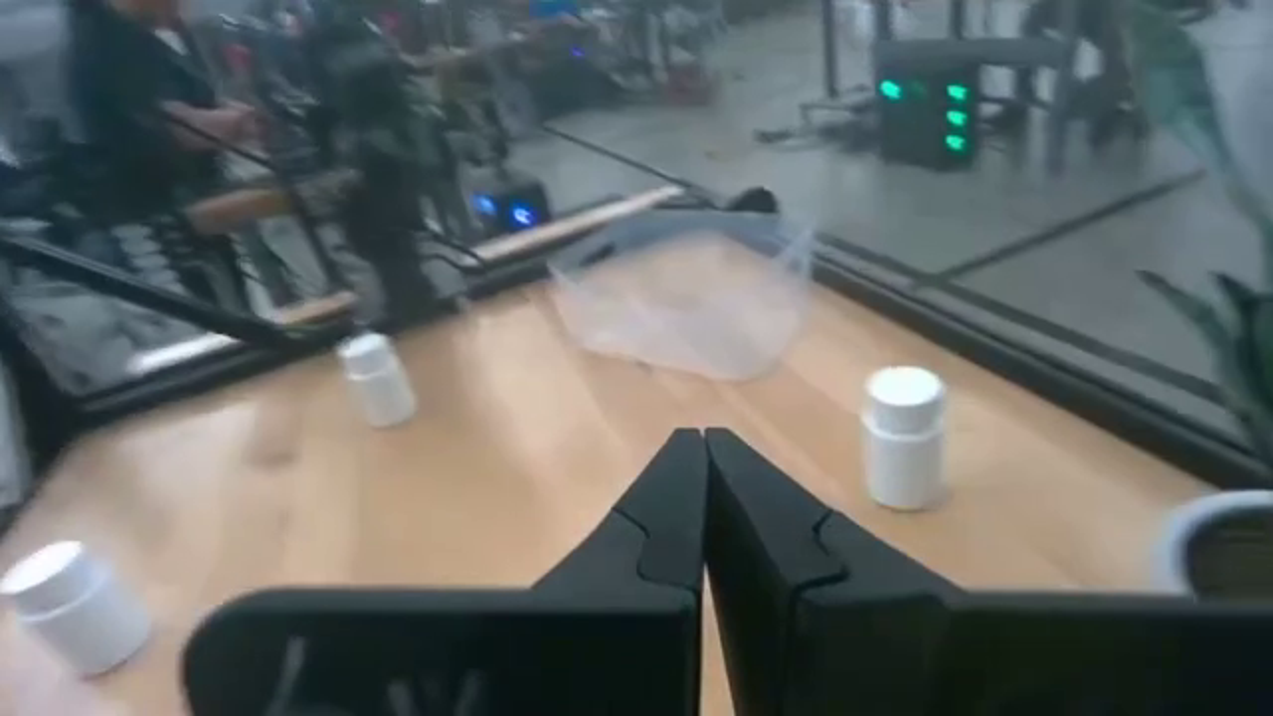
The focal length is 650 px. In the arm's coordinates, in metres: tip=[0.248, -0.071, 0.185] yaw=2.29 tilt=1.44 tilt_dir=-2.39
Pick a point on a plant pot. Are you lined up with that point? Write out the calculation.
Plant pot: at (1218, 536)
Spot straight below the gripper: below the image
Gap right in the image ≈ 0.166 m
Gap up in the image ≈ 0.078 m
Image right, in the arm's axes = (cos(yaw), sin(yaw)) = (cos(2.29), sin(2.29)) = (-0.659, 0.752)
Image up, in the arm's axes = (-sin(yaw), cos(yaw)) = (-0.752, -0.659)
Move = gap right × image right + gap up × image up = 0.166 × (-0.659, 0.752) + 0.078 × (-0.752, -0.659) = (-0.168, 0.073) m
Goal = tip + move = (0.248, -0.071) + (-0.168, 0.073) = (0.080, 0.002) m
Length of the move = √((-0.168)² + 0.073²) = 0.183 m
Lined up (within 0.02 m)? 0.183 ≥ 0.02, so no
